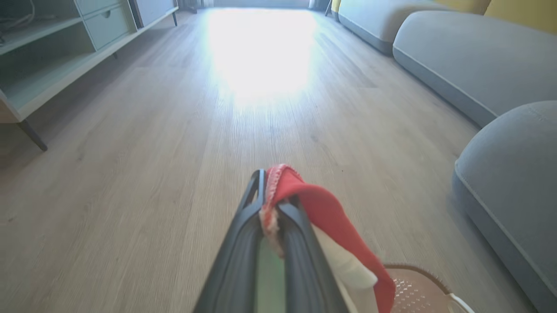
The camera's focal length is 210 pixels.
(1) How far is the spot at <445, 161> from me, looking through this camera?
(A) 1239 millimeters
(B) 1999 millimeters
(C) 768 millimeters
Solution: C
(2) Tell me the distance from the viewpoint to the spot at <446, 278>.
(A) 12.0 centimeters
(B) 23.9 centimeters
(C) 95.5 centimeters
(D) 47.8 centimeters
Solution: D
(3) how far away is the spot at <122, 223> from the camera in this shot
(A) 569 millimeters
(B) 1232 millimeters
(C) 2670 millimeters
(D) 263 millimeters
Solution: A
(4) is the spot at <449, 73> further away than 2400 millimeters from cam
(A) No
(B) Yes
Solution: A
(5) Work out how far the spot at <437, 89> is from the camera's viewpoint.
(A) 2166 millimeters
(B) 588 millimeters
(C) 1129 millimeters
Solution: C
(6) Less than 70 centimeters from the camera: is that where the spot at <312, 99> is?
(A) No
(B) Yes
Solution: A
